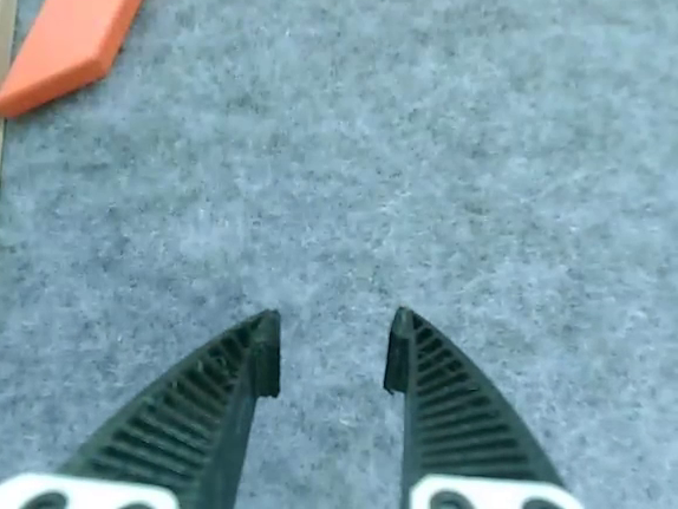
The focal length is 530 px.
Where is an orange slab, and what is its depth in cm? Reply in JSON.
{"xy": [70, 49], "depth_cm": 16.2}
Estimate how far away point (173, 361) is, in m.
0.145
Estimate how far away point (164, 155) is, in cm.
16.1
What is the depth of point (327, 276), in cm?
15.0
